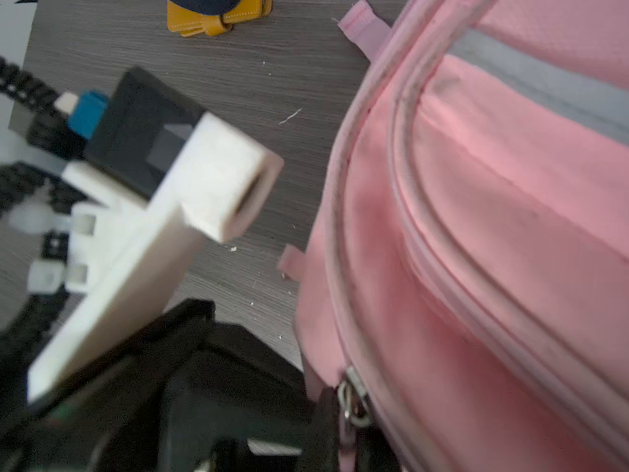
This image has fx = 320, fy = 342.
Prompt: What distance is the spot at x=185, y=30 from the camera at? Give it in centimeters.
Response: It's roughly 30.9 cm from the lens.

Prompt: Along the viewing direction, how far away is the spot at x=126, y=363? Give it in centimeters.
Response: Around 10.6 cm.

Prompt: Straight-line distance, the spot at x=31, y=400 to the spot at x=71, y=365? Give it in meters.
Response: It comes to 0.010 m.

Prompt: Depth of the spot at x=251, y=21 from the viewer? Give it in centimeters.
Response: The spot at x=251, y=21 sits about 28.3 cm away.

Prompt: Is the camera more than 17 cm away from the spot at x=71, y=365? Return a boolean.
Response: False

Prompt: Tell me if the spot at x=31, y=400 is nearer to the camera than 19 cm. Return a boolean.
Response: True

